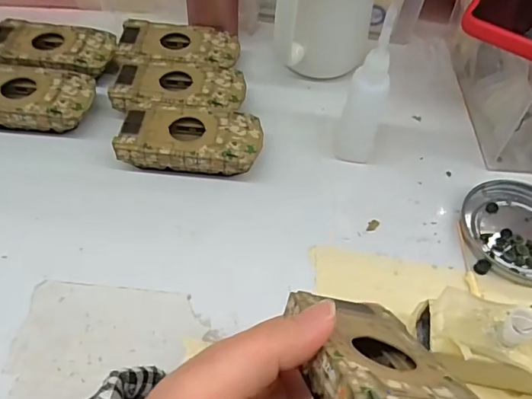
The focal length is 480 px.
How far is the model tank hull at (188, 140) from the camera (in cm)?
34.2
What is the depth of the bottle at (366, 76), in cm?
32.4
